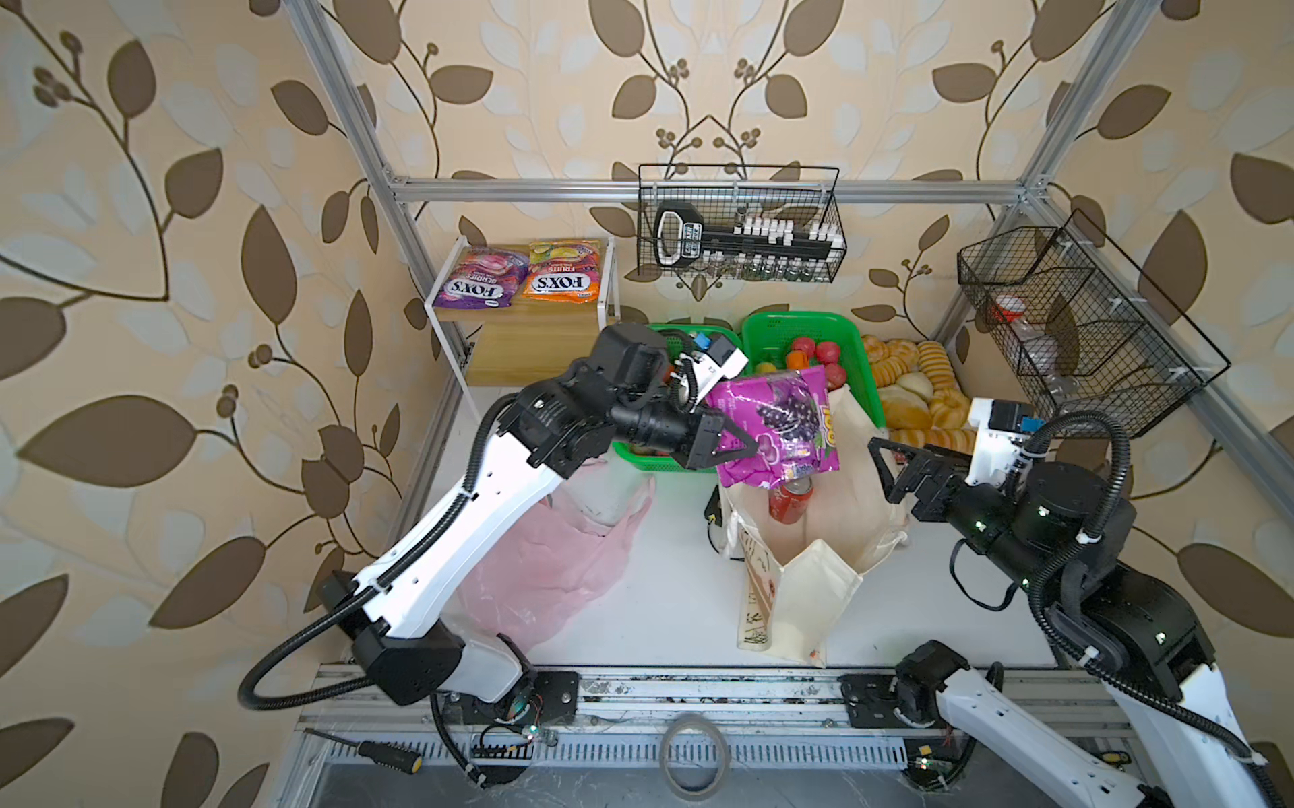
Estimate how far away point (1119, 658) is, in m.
0.376
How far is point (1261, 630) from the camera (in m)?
0.575
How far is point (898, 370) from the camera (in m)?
1.124
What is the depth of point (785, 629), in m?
0.796
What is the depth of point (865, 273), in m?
1.091
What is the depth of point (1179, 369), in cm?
62.9
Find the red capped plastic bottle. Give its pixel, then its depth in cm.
(1010, 308), 81.7 cm
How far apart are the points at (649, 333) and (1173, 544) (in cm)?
77.9
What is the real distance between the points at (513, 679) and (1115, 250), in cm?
103.3
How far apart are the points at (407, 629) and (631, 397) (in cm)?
27.0
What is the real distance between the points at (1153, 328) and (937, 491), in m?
0.461
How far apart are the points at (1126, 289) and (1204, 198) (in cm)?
13.4
